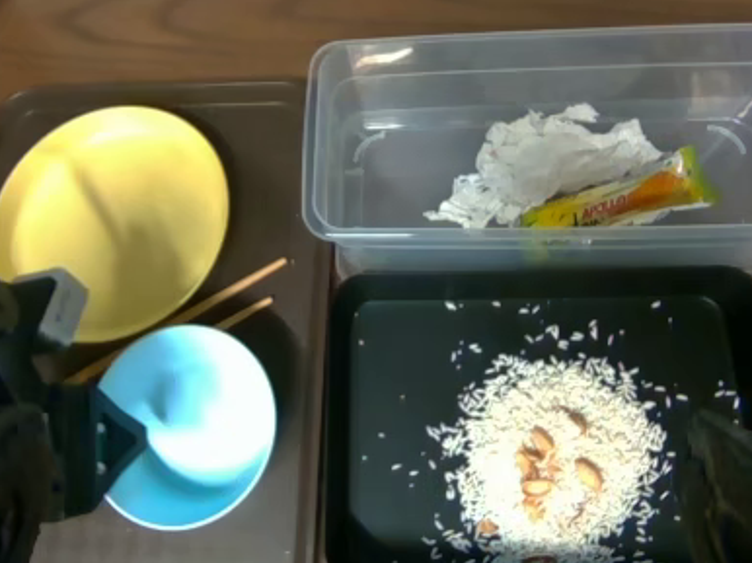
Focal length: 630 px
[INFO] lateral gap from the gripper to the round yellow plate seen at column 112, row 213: left 19.0 cm
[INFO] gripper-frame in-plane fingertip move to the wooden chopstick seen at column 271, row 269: left 6.2 cm, down 14.4 cm
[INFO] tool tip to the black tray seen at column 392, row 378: 33.5 cm
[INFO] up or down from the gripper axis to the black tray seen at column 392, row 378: down
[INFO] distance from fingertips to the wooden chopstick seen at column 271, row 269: 36.7 cm
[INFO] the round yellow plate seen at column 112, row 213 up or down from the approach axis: down
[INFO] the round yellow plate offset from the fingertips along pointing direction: 37.5 cm
